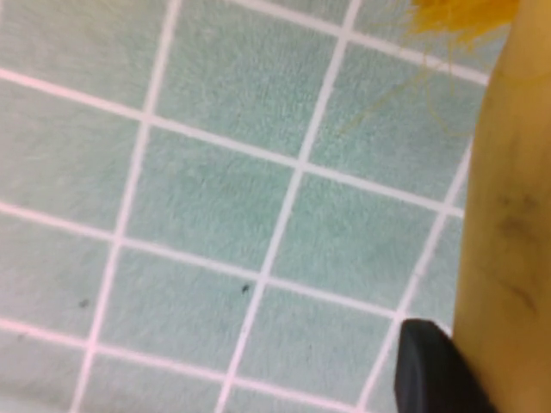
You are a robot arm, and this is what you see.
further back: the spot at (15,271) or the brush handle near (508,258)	The spot at (15,271)
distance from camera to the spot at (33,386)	180 mm
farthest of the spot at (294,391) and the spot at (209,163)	The spot at (294,391)
